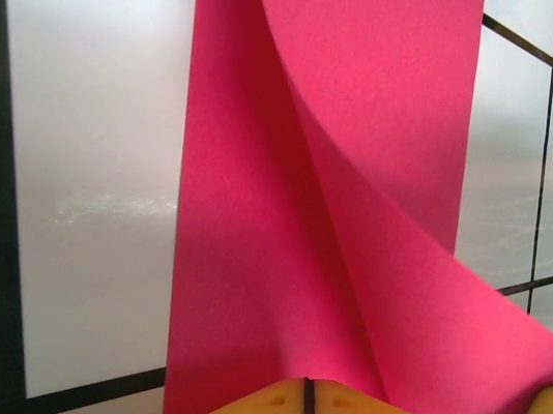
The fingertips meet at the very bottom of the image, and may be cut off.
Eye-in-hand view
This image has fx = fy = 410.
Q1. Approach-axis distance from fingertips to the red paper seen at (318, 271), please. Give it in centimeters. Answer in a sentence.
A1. In the pointing direction, the distance still to close between the jaws and the red paper seen at (318, 271) is 2.1 cm.

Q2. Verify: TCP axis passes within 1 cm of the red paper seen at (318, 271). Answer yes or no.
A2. no

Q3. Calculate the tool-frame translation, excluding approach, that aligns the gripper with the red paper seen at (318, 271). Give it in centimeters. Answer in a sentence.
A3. The in-plane displacement from the gripper axis to the red paper seen at (318, 271) amounts to 0.2 cm to the right and 2.2 cm up.

